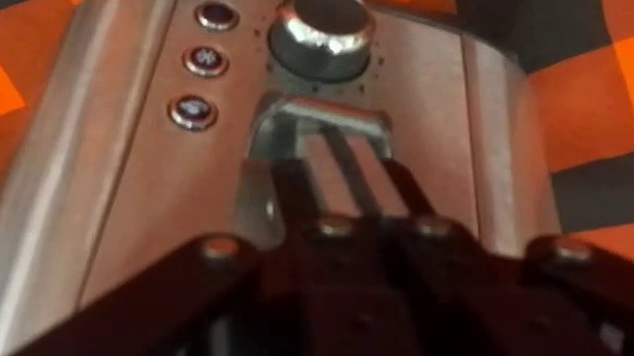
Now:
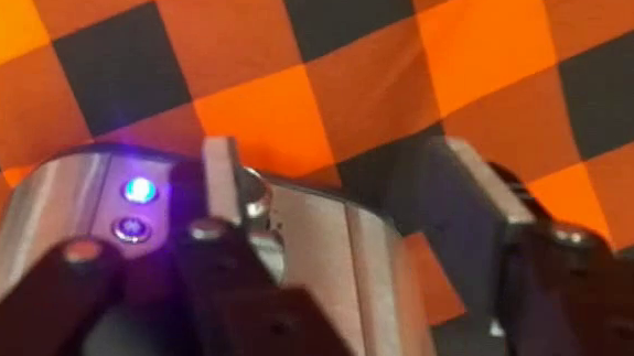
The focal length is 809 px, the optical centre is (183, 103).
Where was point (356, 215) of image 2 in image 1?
[474, 50]
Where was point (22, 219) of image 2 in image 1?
[84, 43]
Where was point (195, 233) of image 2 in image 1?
on the gripper
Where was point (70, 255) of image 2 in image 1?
on the gripper
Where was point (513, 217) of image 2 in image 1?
on the gripper
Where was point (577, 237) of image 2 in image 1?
on the gripper
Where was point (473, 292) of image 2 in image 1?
on the gripper
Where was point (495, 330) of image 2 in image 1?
on the gripper
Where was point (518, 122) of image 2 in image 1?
out of view
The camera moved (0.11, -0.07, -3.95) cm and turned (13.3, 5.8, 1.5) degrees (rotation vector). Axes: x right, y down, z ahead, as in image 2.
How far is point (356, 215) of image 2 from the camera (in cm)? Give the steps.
In image 1: (474, 50)
Lens distortion: small
Corrected for the turn = (474, 50) rotated by (-13.3, -5.8, -1.5) degrees = (388, 232)
Disparity in x = 388 − 356 = 32 px
Pixels from centre = 388 − 183 = 205 px
Depth = (focal length × move right − pixels from centre × move ahead) / disparity = (809 × 0.11 − 205 × (-3.95)) / 32 = (88.99 − (-809.75)) / 32 = 898.74 / 32 = 28.1 cm
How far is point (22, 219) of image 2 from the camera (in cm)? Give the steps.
In image 1: (84, 43)
Lens distortion: small
Corrected for the turn = (84, 43) rotated by (-13.3, -5.8, -1.5) degrees = (-1, 237)
Disparity in x = -1 − 22 = -23 px
Pixels from centre = -1 − 183 = -184 px
Depth = (focal length × move right − pixels from centre × move ahead) / disparity = (809 × 0.11 − (-184) × (-3.95)) / (-23) = (88.99 − 726.8) / (-23) = -637.81 / (-23) = 27.7 cm
